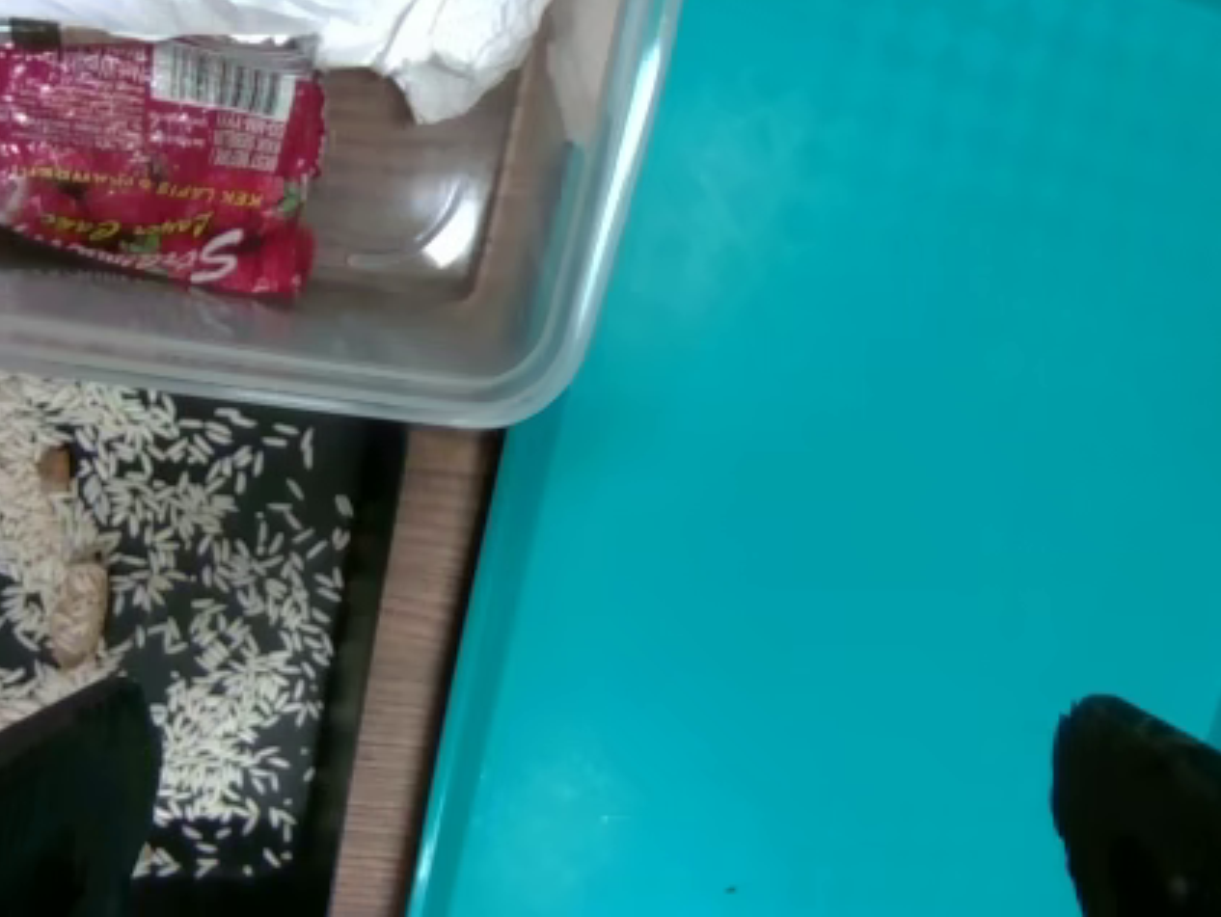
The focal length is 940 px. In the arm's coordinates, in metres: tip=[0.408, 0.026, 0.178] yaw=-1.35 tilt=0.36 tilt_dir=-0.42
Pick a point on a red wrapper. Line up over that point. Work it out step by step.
Red wrapper: at (128, 148)
Spot straight below the gripper: (469, 409)
Offset right in the image ~ -0.082 m
Offset up in the image ~ 0.069 m
Image right, in the arm's axes = (cos(yaw), sin(yaw)) = (cos(-1.35), sin(-1.35)) = (0.219, -0.976)
Image up, in the arm's axes = (-sin(yaw), cos(yaw)) = (0.976, 0.219)
Move = offset right * image right + offset up * image up = -0.082 * (0.219, -0.976) + 0.069 * (0.976, 0.219) = (0.049, 0.095) m
Target = tip + move = (0.408, 0.026) + (0.049, 0.095) = (0.457, 0.121) m
Length of the move = sqrt(0.049**2 + 0.095**2) = 0.107 m
Lined up already (within 0.02 m)? 0.107 >= 0.02, so no
